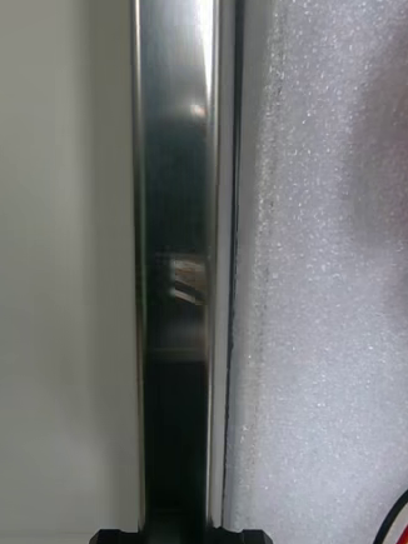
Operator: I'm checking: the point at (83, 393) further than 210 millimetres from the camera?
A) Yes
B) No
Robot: B) No
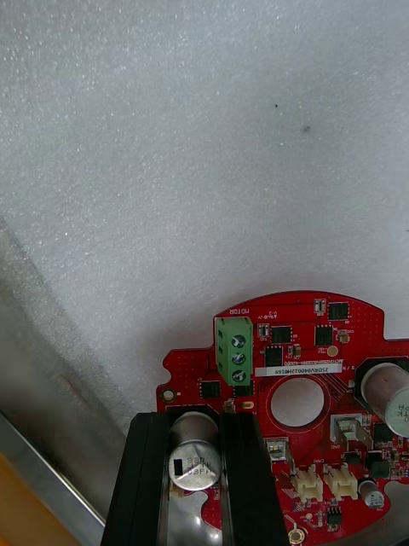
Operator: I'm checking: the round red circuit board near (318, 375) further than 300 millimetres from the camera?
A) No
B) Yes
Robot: A) No
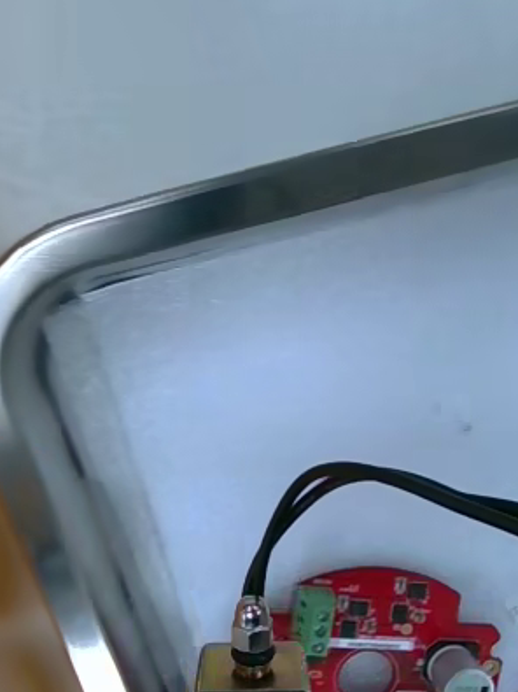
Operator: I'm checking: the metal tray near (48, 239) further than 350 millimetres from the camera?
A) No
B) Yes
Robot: A) No
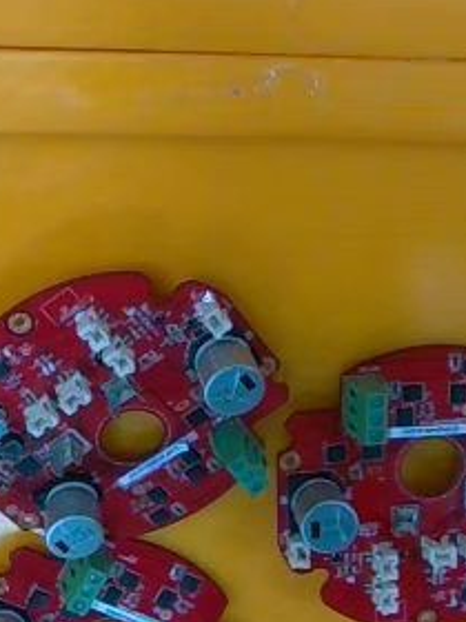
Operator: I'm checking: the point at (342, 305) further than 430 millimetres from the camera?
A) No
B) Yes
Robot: A) No
